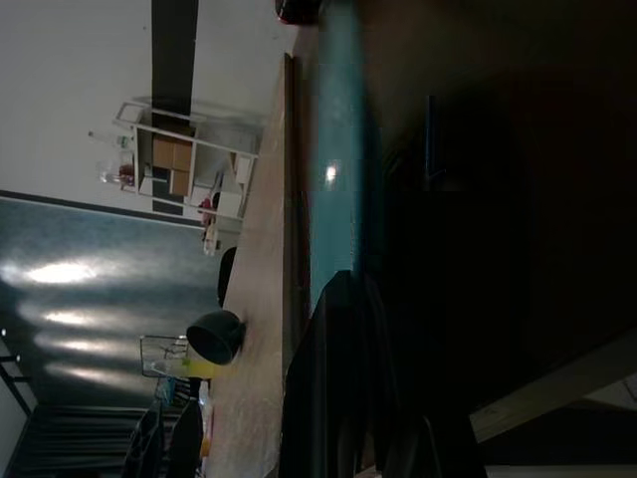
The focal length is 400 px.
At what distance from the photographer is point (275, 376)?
34.4cm

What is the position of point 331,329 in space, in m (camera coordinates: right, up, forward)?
(0.002, -0.018, 0.076)

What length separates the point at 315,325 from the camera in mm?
80

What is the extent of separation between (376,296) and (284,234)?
0.34m

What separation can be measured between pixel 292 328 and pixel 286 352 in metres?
0.02

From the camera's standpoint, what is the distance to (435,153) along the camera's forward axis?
0.575ft

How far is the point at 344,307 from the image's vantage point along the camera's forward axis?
81 millimetres

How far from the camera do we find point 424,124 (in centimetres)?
19.0

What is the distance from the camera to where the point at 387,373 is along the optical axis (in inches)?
2.68

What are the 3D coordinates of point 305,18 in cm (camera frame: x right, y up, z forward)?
(-1.9, 27.3, 51.1)

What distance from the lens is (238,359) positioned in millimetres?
646

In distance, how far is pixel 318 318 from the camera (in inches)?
3.19

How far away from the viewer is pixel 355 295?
89 mm

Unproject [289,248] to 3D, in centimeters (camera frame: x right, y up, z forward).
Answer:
(-3.1, -1.7, 40.8)

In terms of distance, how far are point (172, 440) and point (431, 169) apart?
0.927 feet
